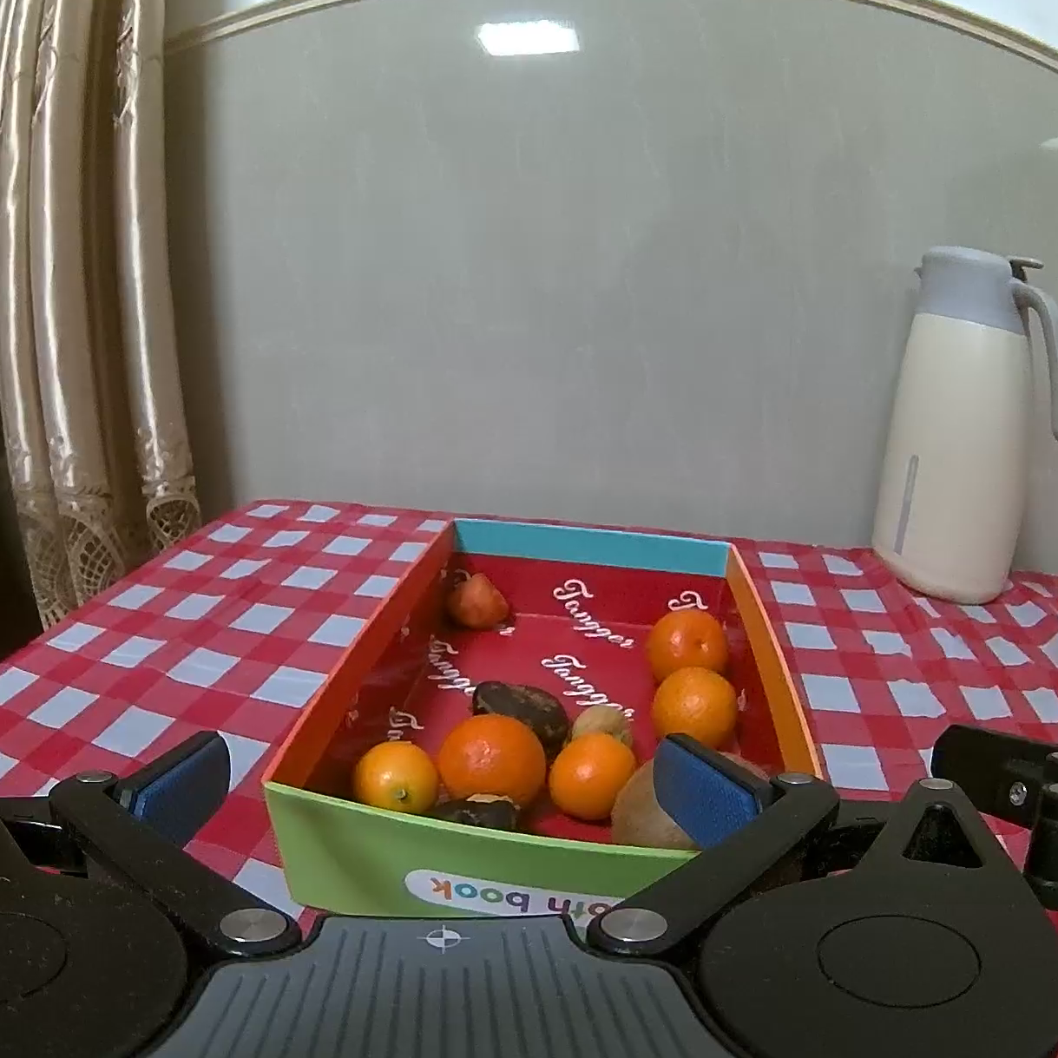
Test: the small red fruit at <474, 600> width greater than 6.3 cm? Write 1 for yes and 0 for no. 0
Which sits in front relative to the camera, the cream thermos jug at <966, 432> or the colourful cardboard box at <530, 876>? Looks like the colourful cardboard box.
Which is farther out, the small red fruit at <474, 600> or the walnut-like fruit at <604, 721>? The more distant is the small red fruit.
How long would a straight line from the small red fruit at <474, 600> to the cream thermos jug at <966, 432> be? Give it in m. They're about 0.368 m apart.
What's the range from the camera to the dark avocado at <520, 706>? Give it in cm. The camera is 25.8 cm from the dark avocado at <520, 706>.
